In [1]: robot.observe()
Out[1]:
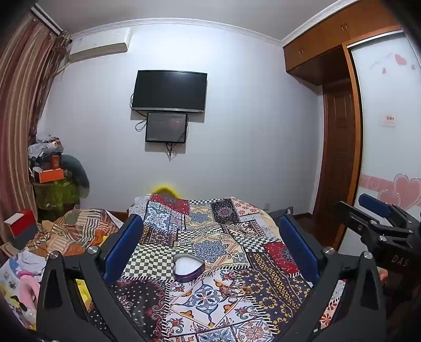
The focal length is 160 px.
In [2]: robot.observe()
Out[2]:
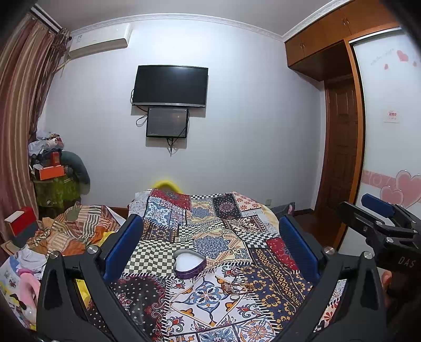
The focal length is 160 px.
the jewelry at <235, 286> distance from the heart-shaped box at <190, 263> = 0.5 ft
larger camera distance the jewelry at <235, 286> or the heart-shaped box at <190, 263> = the heart-shaped box
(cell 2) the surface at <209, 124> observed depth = 5.3 ft
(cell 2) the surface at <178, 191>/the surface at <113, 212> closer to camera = the surface at <113, 212>
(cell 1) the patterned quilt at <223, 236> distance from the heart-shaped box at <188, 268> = 0.7 ft
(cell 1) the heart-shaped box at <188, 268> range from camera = 1.4 ft
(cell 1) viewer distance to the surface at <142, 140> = 5.0 ft
